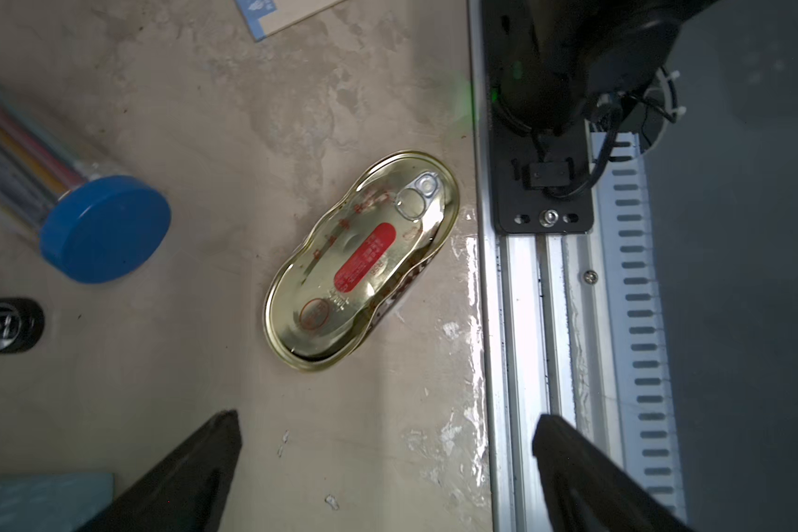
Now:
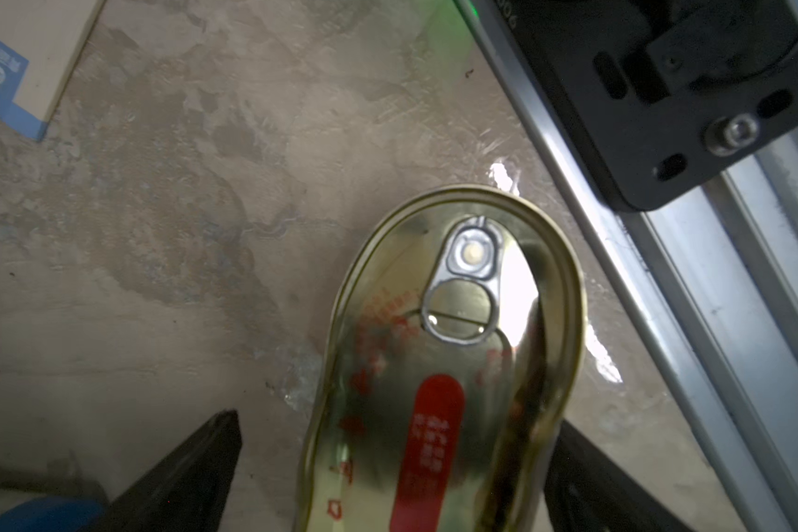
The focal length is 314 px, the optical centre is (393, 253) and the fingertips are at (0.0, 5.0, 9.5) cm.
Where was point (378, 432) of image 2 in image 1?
[353, 232]
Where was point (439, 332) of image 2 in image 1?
[399, 207]
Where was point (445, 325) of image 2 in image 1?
[403, 206]
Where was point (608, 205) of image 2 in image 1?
[494, 228]
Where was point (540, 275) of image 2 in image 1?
[448, 208]
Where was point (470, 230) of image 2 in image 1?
[430, 176]
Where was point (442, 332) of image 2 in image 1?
[400, 208]
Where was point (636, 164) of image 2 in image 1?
[510, 210]
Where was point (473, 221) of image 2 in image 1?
[432, 174]
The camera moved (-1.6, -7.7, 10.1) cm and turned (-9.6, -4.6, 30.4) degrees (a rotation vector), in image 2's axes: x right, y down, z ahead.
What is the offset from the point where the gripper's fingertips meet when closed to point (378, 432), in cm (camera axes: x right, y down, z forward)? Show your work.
Same point in image 1: (353, 232)
Lens distortion: small
Corrected for the turn = (353, 232) rotated by (9.6, 4.6, -30.4) degrees = (358, 198)
Parallax in y = 198 - 432 = -234 px
Pixels from centre = 198 - 253 = -55 px
Depth = (focal length * move down - pixels from centre * move ahead) / parallax = (314 * (-7.7) - (-55) * 10.1) / (-234) = (-2417.8 - (-555.5)) / (-234) = -1862.3 / (-234) = 8.0 cm
Right of the camera ~ -0.4 cm
Down from the camera ~ 4.3 cm
From the fingertips = (right, down, depth) - fingertips = (-0.4, 4.3, 8.0) - (0.0, 5.0, 9.5) = (-0.4, -0.7, -1.5) cm
Between the fingers? maybe
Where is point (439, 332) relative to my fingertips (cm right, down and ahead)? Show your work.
Same point in image 1: (399, 207)
Lens distortion: small
Corrected for the turn = (399, 207) rotated by (9.6, 4.6, -30.4) degrees = (385, 151)
Parallax in y = 151 - 332 = -181 px
Pixels from centre = 151 - 253 = -102 px
Depth = (focal length * move down - pixels from centre * move ahead) / parallax = (314 * (-7.7) - (-102) * 10.1) / (-181) = (-2417.8 - (-1030.2)) / (-181) = -1387.6 / (-181) = 7.7 cm
Right of the camera = (x - centre x) * depth / focal length = (439 - 393) * 7.7 / 314 = 1.1 cm
Down from the camera = (y - centre y) * depth / focal length = (332 - 253) * 7.7 / 314 = 1.9 cm
From the fingertips = (right, down, depth) - fingertips = (1.1, 1.9, 7.7) - (0.0, 5.0, 9.5) = (1.1, -3.1, -1.8) cm
Between the fingers? no
